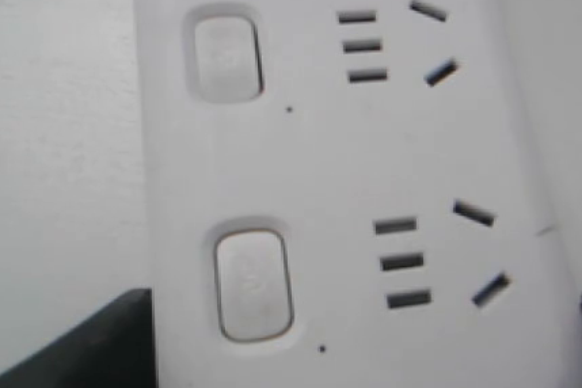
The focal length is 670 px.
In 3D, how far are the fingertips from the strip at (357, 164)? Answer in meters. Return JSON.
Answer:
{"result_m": 0.038}
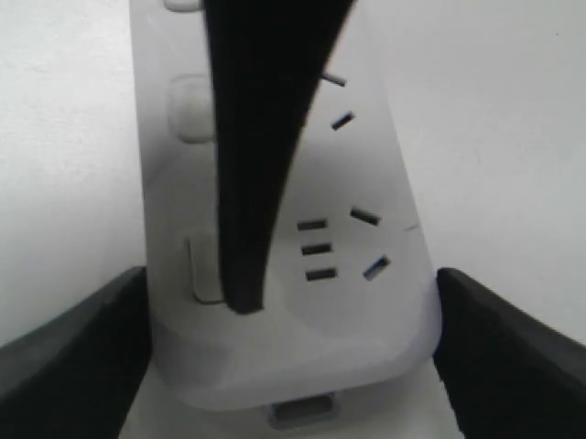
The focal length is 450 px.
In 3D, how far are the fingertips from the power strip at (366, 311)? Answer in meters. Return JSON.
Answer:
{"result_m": 0.023}
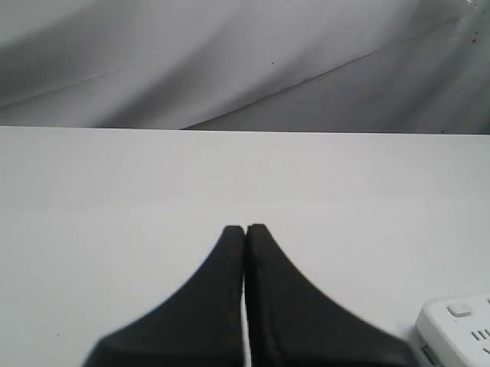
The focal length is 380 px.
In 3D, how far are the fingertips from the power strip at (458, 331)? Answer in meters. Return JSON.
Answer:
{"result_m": 0.253}
